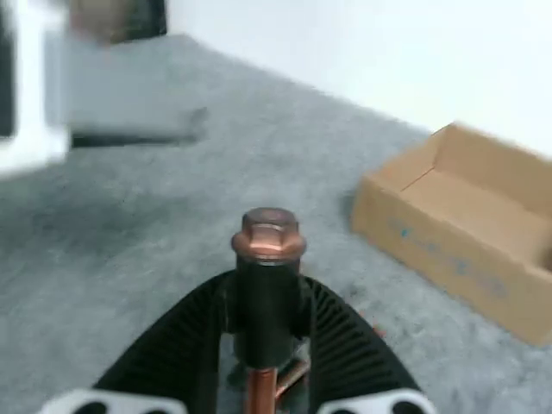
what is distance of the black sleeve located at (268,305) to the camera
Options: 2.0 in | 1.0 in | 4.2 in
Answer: 4.2 in
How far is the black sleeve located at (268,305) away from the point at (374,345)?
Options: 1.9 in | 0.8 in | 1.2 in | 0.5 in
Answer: 1.2 in
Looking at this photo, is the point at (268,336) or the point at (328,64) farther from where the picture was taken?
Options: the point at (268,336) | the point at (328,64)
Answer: the point at (328,64)
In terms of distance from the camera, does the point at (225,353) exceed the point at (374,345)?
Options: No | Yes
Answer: Yes
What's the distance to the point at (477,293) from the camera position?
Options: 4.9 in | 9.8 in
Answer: 9.8 in
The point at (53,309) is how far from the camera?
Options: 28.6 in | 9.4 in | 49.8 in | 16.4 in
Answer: 9.4 in
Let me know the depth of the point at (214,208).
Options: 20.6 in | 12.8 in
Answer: 12.8 in
